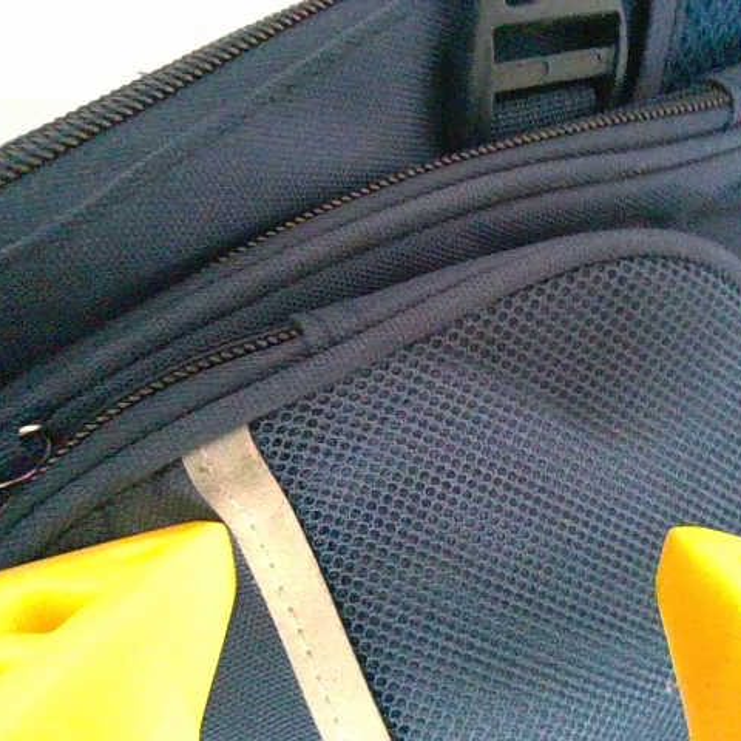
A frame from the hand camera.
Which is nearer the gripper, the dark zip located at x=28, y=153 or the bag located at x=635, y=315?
the bag
